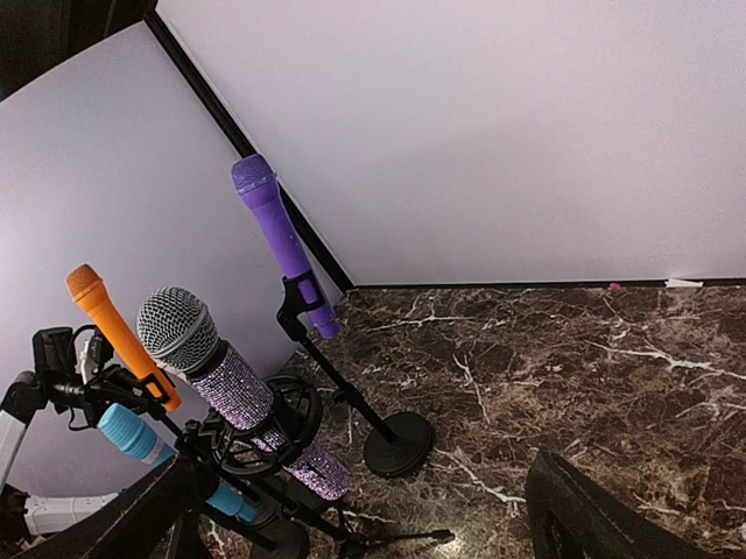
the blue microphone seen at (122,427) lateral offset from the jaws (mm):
253 left
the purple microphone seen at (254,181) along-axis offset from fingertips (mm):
347
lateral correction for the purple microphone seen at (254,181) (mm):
116 left
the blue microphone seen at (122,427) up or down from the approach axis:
down
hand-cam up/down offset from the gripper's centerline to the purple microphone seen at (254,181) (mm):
8 up
